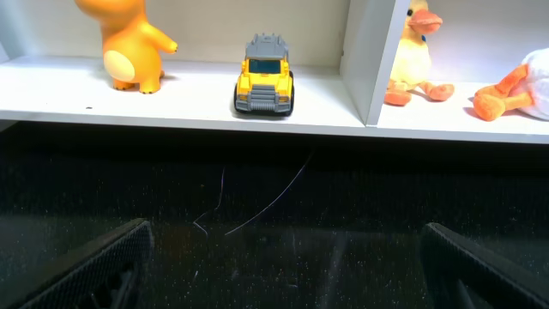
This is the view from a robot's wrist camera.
In the picture, would the yellow duck plush be moved right or left to get to the yellow truck? left
Is a gripper opening of 0.1 m wide enough to fit around the yellow truck? Answer yes or no. yes
